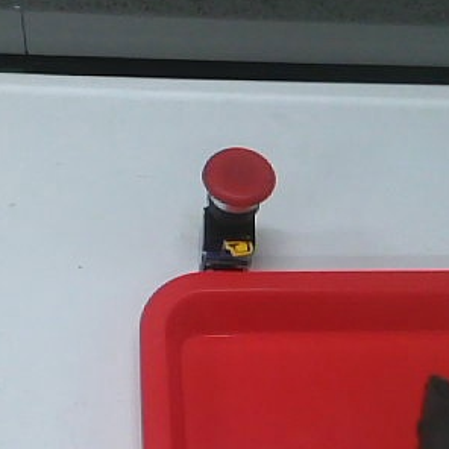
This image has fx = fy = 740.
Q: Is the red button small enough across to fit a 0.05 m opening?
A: Yes.
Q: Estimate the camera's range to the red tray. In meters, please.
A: 0.411 m.
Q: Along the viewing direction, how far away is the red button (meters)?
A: 0.394 m.
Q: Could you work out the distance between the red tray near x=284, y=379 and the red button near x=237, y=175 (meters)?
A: 0.116 m.
